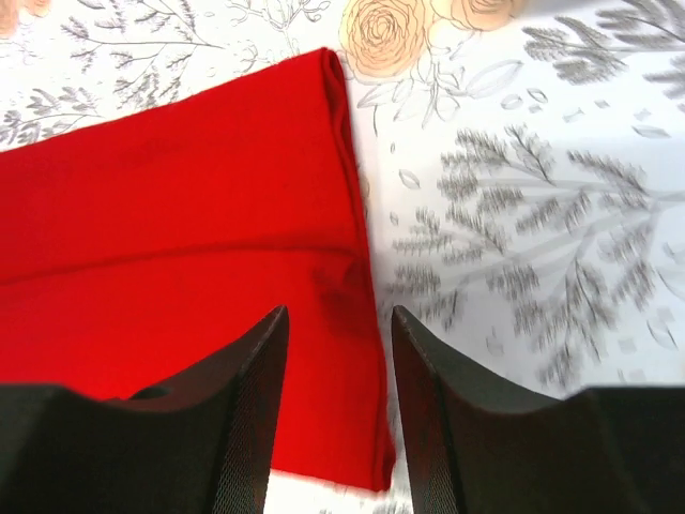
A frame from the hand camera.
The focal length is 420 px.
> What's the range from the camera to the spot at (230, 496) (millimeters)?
roughly 75 mm
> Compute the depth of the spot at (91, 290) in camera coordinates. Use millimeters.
roughly 257 mm
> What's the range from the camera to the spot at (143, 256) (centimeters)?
roughly 23.5 cm
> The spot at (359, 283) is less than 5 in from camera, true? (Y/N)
N
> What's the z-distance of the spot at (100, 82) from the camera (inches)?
roughly 9.3 in
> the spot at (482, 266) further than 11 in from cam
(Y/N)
N
